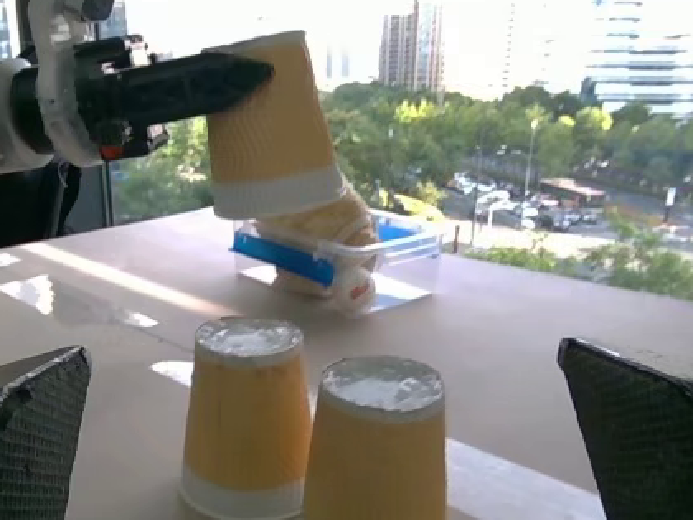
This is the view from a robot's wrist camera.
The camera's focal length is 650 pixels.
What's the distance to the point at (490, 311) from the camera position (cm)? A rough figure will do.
60
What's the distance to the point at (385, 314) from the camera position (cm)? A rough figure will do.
59
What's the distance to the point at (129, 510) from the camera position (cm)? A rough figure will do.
31
